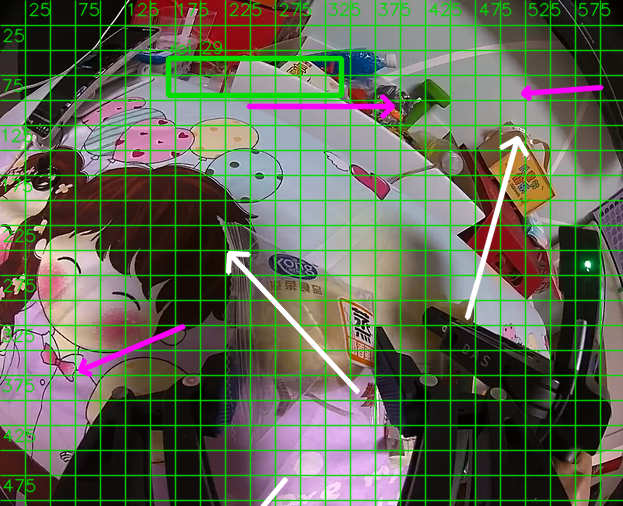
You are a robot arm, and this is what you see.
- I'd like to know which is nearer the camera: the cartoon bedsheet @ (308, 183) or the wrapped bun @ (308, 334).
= wrapped bun
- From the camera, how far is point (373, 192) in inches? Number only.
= 10.0
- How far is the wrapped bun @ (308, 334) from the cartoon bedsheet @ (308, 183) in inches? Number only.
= 6.3
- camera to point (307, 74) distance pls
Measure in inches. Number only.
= 12.8
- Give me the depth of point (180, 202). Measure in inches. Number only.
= 6.0
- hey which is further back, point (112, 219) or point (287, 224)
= point (287, 224)
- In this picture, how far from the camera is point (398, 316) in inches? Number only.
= 7.8
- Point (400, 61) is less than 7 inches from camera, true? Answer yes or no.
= No.
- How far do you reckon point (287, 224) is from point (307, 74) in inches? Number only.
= 11.8
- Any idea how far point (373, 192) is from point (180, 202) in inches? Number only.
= 7.3
